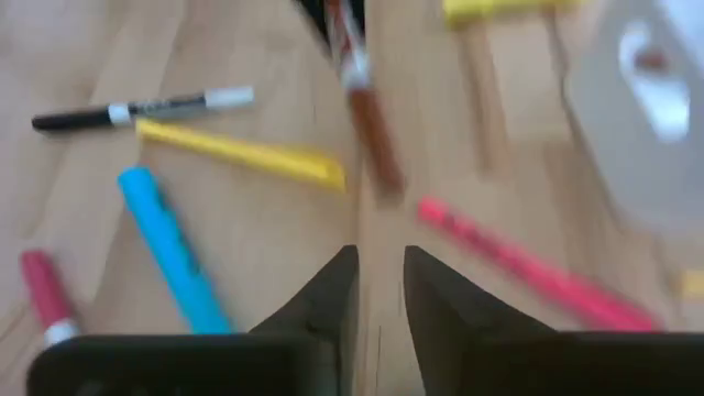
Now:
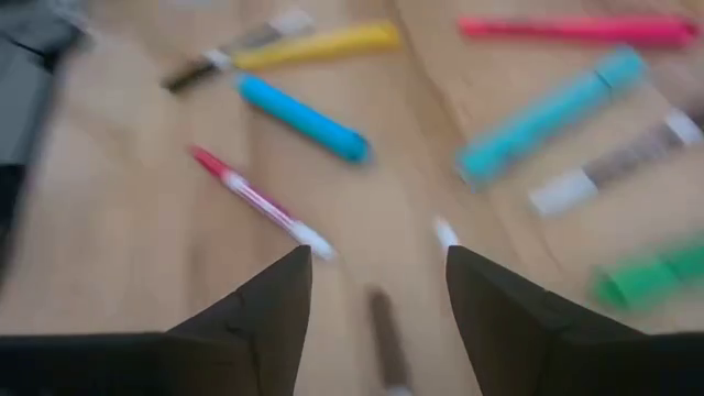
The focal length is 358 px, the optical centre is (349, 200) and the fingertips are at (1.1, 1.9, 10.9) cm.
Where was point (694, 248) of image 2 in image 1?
out of view
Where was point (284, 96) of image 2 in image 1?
[167, 216]
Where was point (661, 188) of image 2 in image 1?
out of view
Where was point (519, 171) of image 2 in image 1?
out of view
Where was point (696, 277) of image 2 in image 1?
out of view
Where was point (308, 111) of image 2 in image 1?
[185, 260]
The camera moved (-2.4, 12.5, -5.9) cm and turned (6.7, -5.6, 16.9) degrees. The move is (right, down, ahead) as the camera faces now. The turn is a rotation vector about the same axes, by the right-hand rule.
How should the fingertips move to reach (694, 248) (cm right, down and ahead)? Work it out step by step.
Same point in image 1: out of view, so can't triangulate
Depth by eye ≈ 14.9 cm
Right of the camera ≈ 14.6 cm
Down from the camera ≈ 2.0 cm
From the fingertips = (right, down, depth) − fingertips = (14.6, 2.0, 14.9) − (1.1, 1.9, 10.9) = (13.5, 0.1, 4.0) cm
Between the fingers? no
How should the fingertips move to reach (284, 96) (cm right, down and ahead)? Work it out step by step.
Same point in image 1: (167, 216)
Lens distortion: small
With the camera's turn undone = (167, 216) rotated by (-6.7, 5.6, -16.9) degrees = (224, 303)
Shift in y = 303 − 96 = 207 px
Pixels from centre = 303 − 200 = 103 px
Depth = (focal length × move down − pixels from centre × move ahead) ÷ shift = (358 × 12.5 − 103 × (-5.9)) ÷ 207 = (4475 − (-607.7)) ÷ 207 = 5082.7 ÷ 207 = 24.6 cm
Right of the camera = (x − centre x) × depth ÷ focal length = (284 − 349) × 24.6 ÷ 358 = -4.5 cm
Down from the camera = (y − centre y) × depth ÷ focal length = (96 − 200) × 24.6 ÷ 358 = -7.1 cm
From the fingertips = (right, down, depth) − fingertips = (-4.5, -7.1, 24.6) − (1.1, 1.9, 10.9) = (-5.6, -9.0, 13.7) cm
Between the fingers? no
